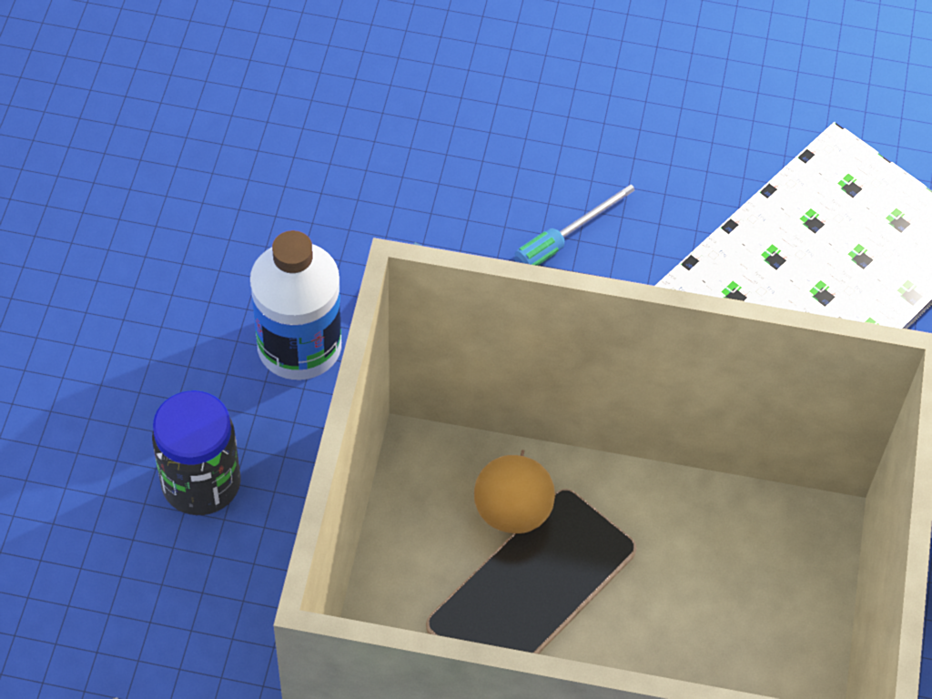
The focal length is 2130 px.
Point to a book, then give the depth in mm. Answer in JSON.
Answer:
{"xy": [825, 239], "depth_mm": 1745}

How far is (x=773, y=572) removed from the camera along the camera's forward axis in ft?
5.243

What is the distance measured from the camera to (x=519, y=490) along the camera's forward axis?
1.559 m

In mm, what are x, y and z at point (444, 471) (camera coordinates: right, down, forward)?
(-16, 94, 1635)

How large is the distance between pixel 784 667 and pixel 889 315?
0.319m

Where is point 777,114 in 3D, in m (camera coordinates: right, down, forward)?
(0.268, -0.202, 1.831)

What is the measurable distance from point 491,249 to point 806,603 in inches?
15.46

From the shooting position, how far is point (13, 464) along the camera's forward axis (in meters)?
1.632

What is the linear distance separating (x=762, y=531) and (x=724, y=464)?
2.30 inches

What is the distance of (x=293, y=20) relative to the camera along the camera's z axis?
187.1 centimetres

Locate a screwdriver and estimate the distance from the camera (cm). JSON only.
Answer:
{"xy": [556, 238], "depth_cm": 173.4}

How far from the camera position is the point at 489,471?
5.160ft

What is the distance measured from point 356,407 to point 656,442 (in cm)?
28.5

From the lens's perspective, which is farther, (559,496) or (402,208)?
(402,208)

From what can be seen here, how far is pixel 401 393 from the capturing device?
1.632 meters

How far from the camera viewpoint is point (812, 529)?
1.618 meters

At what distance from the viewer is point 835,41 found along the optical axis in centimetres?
187.6

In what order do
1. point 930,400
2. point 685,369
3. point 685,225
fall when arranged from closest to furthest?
point 930,400 < point 685,369 < point 685,225
